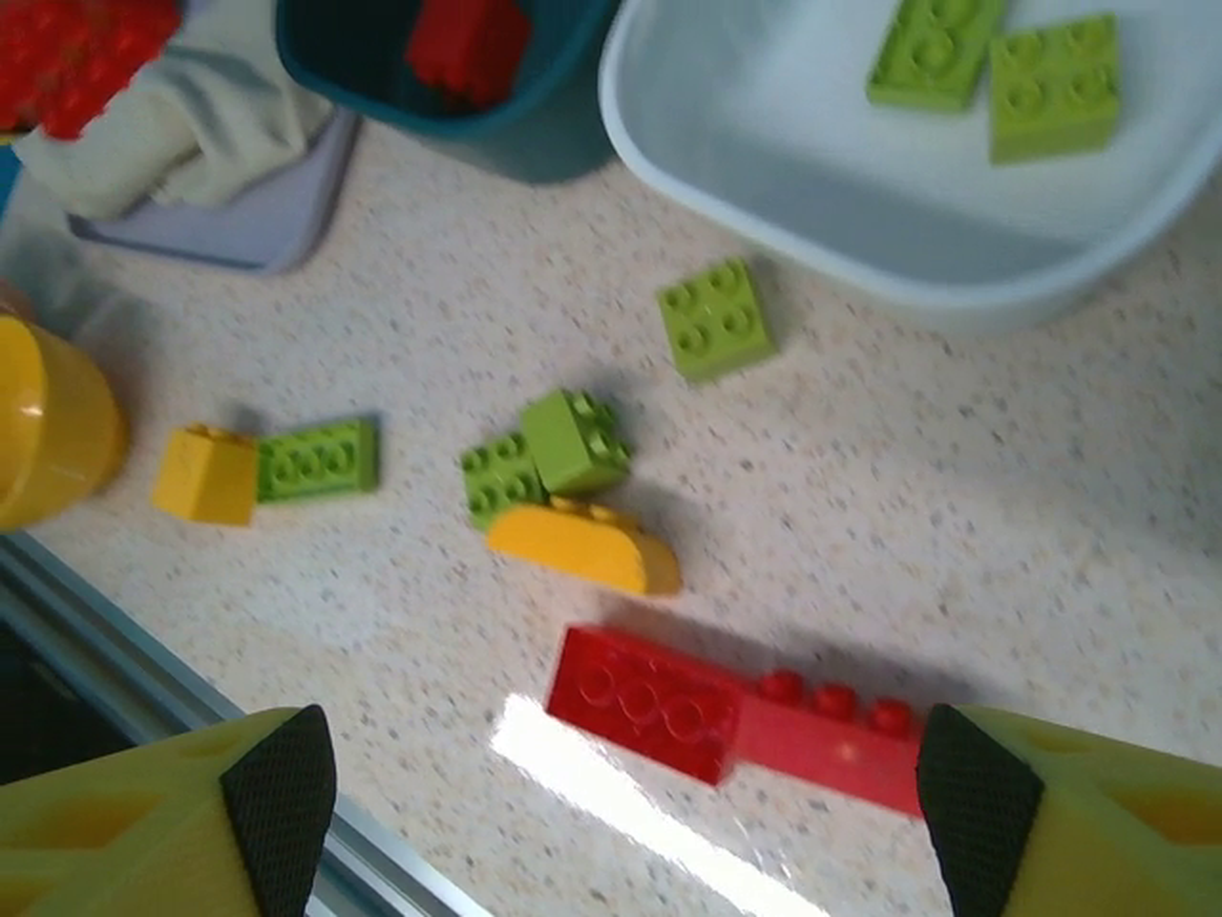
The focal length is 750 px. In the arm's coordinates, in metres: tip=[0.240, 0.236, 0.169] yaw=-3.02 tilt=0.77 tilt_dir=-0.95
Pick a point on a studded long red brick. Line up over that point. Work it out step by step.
Studded long red brick: at (745, 709)
Going straight down, the gripper lands at: (836, 664)
Offset right in the image: about -0.020 m
Offset up in the image: about -0.011 m
Image right, in the arm's axes = (cos(yaw), sin(yaw)) = (cos(-3.02), sin(-3.02)) = (-0.993, -0.121)
Image up, in the arm's axes = (-sin(yaw), cos(yaw)) = (0.121, -0.993)
Move = offset right * image right + offset up * image up = -0.020 * (-0.993, -0.121) + (-0.011) * (0.121, -0.993) = (0.019, 0.013) m
Target = tip + move = (0.240, 0.236) + (0.019, 0.013) = (0.259, 0.249) m
Length of the move = sqrt(0.019^2 + 0.013^2) = 0.023 m
Already lined up (within 0.02 m)? 0.023 >= 0.02, so no
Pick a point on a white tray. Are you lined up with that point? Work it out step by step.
White tray: at (842, 218)
Going straight down, the gripper lands at: (836, 664)
Offset right in the image: about 0.013 m
Offset up in the image: about 0.147 m
Image right, in the arm's axes = (cos(yaw), sin(yaw)) = (cos(-3.02), sin(-3.02)) = (-0.993, -0.121)
Image up, in the arm's axes = (-sin(yaw), cos(yaw)) = (0.121, -0.993)
Move = offset right * image right + offset up * image up = 0.013 * (-0.993, -0.121) + 0.147 * (0.121, -0.993) = (0.005, -0.148) m
Target = tip + move = (0.240, 0.236) + (0.005, -0.148) = (0.245, 0.088) m
Length of the move = sqrt(0.005^2 + (-0.148)^2) = 0.148 m
Lined up (within 0.02 m)? 0.148 >= 0.02, so no
